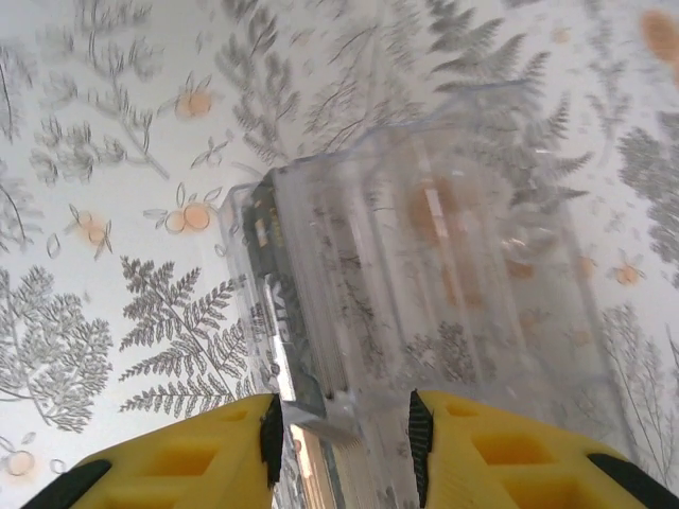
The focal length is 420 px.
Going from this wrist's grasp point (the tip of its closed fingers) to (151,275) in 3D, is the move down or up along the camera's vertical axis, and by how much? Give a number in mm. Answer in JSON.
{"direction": "up", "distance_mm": 26}

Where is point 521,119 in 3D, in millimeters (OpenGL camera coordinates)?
(112, 84, -257)

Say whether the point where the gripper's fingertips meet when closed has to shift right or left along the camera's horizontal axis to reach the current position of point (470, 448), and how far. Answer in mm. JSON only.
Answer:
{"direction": "right", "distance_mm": 19}

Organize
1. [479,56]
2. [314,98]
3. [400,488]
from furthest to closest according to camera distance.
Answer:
[479,56] → [314,98] → [400,488]

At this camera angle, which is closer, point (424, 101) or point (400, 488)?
point (400, 488)

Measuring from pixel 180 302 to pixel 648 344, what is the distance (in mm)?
276

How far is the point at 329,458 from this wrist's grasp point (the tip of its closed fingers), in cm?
7.7

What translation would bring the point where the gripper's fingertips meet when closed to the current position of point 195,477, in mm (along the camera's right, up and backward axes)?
(-23, 3, 33)

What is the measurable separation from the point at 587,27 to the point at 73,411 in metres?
0.378

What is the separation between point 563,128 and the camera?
26.5 centimetres

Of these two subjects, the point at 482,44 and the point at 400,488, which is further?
the point at 482,44

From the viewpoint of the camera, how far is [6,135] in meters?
0.180

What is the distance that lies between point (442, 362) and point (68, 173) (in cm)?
20.2

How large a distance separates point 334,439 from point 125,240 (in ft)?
0.413

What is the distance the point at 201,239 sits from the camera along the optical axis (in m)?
0.195

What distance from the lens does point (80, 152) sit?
18.7cm

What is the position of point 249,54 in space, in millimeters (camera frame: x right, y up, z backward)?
(-49, 105, -216)

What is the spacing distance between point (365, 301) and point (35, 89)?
7.18 inches

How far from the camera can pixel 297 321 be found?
162mm

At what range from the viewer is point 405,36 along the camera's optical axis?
9.59 inches

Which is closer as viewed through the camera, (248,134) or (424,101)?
(248,134)

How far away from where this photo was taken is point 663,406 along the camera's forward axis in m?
0.252

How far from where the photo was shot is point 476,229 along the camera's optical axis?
0.773ft

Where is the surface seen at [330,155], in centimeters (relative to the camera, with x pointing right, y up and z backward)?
(-0.6, 5.2, -21.9)

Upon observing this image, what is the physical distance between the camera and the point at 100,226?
184 millimetres

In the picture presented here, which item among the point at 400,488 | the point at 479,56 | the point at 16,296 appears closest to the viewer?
the point at 16,296

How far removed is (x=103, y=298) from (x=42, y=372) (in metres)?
0.037
